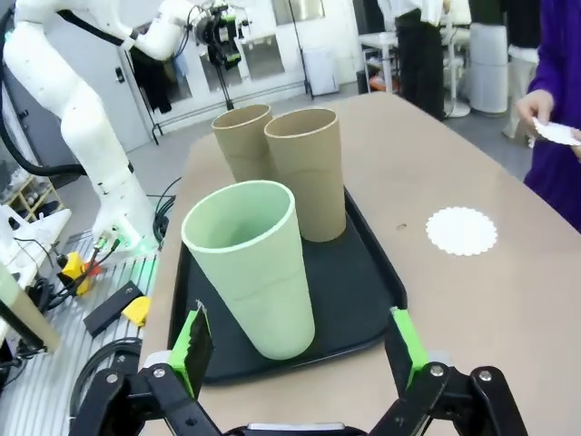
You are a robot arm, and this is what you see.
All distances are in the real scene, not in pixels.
- Give me the direct distance from the spot at pixel (285, 381) to the spot at pixel (528, 397).
- 229mm.
- Give me the direct distance from the spot at pixel (162, 209) to the spot at pixel (310, 213).
- 544mm.
- Give me the direct distance from the spot at pixel (381, 227) to the spot at pixel (201, 66).
- 3726mm.
- I want to know how far the spot at pixel (201, 66) is from the camera.
- 3420mm.
- Along the viewing direction, how far away is the spot at pixel (528, 397)?
- 210mm.
- Depth estimate for the spot at pixel (290, 30), please.
- 3384mm.
